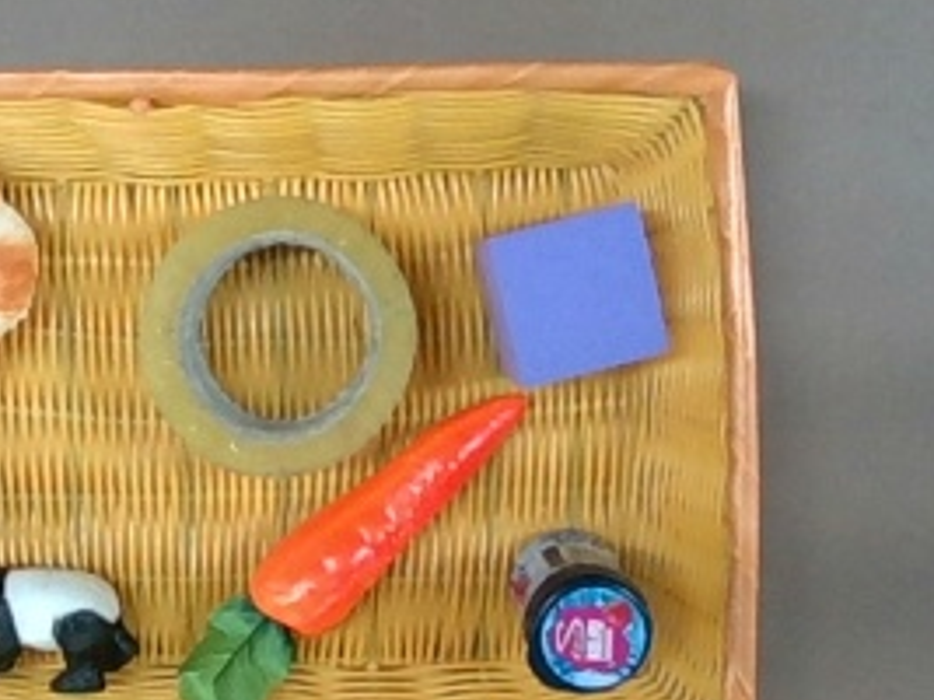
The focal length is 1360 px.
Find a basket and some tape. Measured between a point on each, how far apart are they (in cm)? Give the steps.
Basket: at (40, 463), depth ≈ 59.5 cm
Tape: at (243, 439), depth ≈ 54.6 cm
Offset across the image ≈ 9.5 cm
Depth offset = 59.5 − 54.6 = 4.9 cm
Straight-line distance = √(offset across the image² + depth offset²) = √(9.5² + 4.9²) = 10.7 cm
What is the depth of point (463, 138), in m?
0.557
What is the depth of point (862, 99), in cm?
58.6
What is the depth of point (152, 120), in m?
0.537
